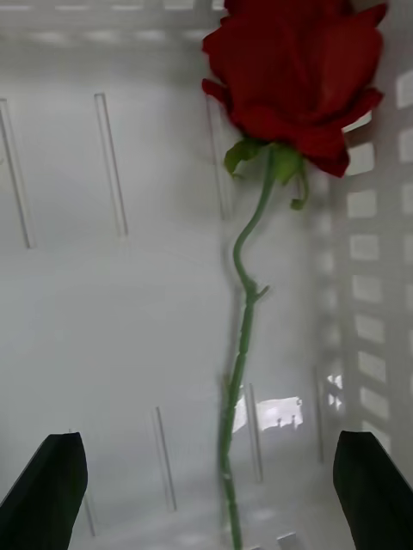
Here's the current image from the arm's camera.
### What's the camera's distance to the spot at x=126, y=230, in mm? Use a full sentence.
In this image, the depth of the spot at x=126, y=230 is roughly 185 mm.

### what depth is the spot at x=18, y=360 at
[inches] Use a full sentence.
From the viewpoint of this photo, the spot at x=18, y=360 is 7.1 in away.

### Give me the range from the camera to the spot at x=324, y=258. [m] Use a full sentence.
Seen from the camera, the spot at x=324, y=258 lies at a depth of 0.218 m.

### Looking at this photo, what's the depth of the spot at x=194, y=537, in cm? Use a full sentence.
The spot at x=194, y=537 lies at roughly 21.7 cm from the camera.

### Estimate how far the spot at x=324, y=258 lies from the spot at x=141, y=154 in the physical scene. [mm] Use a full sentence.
The 3D distance between the spot at x=141, y=154 and the spot at x=324, y=258 comes to 130 mm.

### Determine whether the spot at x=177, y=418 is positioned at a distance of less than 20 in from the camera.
yes

